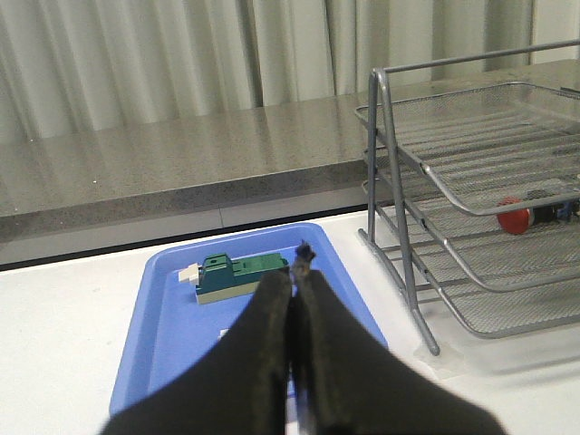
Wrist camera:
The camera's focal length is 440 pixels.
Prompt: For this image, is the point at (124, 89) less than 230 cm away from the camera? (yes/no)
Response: yes

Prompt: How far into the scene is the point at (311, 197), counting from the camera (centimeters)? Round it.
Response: 75 cm

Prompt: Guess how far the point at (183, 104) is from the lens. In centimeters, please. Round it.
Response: 124 cm

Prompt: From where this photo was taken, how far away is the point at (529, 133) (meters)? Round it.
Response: 0.56 m

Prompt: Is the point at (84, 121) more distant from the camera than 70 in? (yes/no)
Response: no

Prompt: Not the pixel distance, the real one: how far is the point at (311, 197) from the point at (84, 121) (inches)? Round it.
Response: 32 in

